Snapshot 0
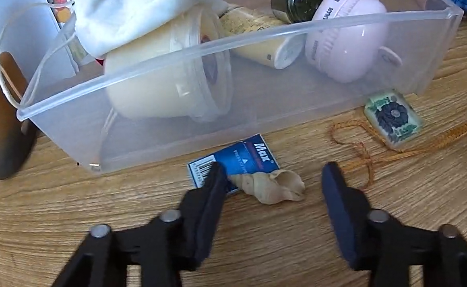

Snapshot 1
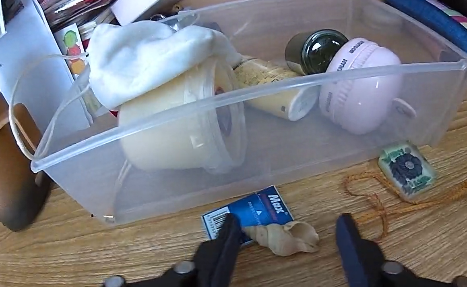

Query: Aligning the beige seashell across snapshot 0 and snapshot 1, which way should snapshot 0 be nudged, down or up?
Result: Down.
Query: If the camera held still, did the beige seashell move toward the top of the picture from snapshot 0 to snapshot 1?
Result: No.
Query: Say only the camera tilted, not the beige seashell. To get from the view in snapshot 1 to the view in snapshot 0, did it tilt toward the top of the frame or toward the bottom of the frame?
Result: Toward the bottom of the frame.
